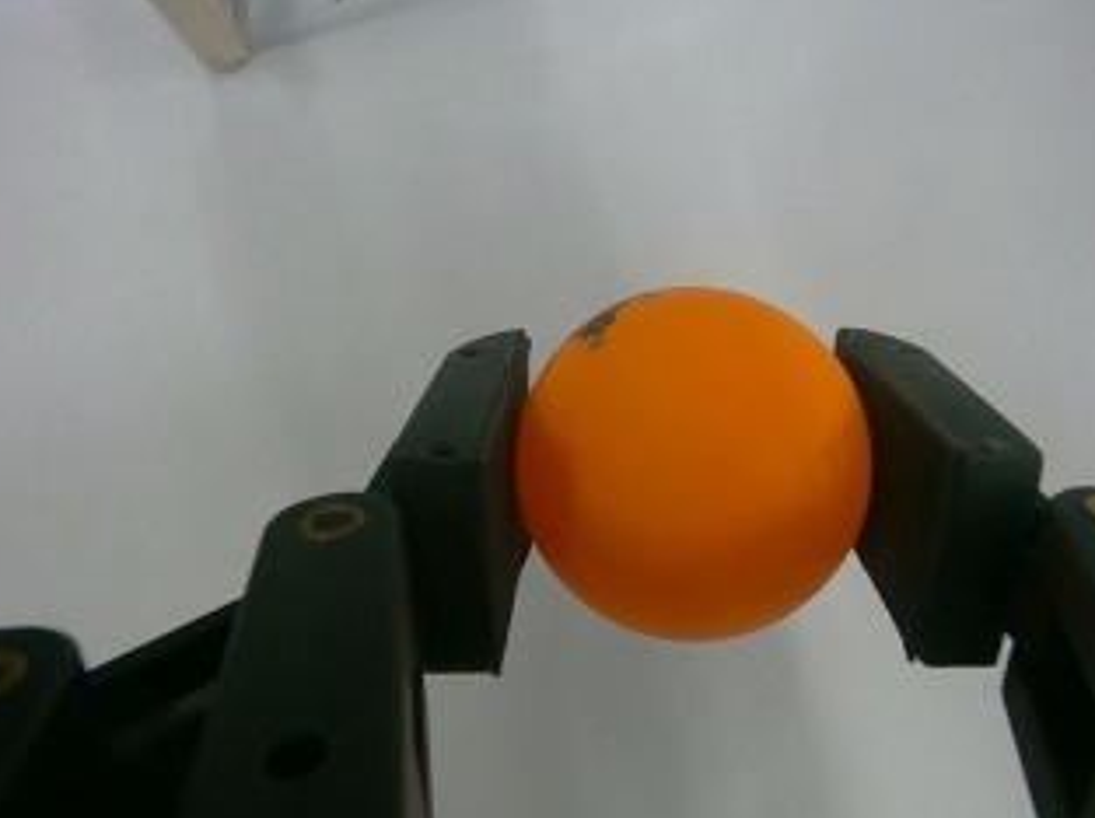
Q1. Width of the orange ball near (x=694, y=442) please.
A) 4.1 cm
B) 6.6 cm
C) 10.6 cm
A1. A) 4.1 cm

